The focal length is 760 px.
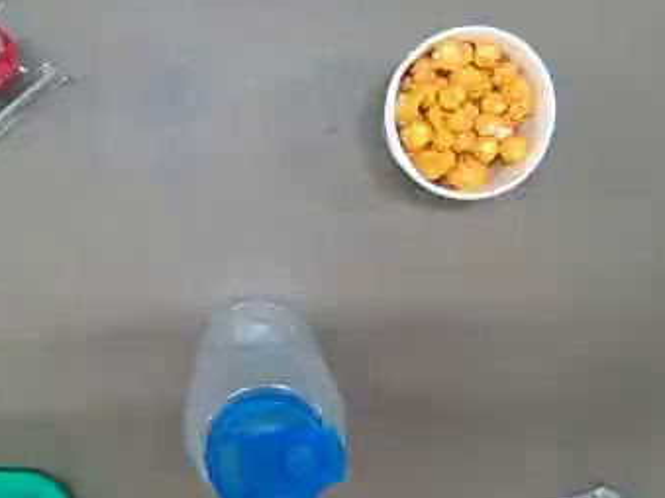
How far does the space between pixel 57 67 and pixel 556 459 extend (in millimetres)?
509

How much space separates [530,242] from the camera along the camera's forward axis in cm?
62.4

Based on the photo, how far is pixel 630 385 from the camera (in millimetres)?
645

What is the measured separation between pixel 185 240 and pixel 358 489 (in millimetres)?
250

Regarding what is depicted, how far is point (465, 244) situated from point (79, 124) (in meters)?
0.32

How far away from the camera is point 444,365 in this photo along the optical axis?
0.62 meters

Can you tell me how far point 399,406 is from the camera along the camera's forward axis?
622mm

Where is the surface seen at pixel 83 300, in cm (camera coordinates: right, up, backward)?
(-19.8, -4.1, -58.3)

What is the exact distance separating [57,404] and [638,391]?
476mm

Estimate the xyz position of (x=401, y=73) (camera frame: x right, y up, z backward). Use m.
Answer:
(0.044, 0.117, -0.528)

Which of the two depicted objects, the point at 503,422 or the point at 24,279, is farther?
the point at 503,422

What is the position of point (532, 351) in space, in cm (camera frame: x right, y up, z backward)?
(16.0, -8.5, -63.2)

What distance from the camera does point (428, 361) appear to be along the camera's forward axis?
622 millimetres

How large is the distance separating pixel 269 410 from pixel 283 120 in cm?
28.9

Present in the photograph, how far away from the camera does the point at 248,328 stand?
50.9 centimetres

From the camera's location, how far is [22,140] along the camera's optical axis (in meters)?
0.57

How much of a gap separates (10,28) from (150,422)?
0.32 metres

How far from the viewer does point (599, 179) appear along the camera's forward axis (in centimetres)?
62.6

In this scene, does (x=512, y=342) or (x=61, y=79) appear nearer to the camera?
(x=61, y=79)

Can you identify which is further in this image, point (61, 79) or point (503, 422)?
point (503, 422)

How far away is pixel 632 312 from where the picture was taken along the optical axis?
640mm
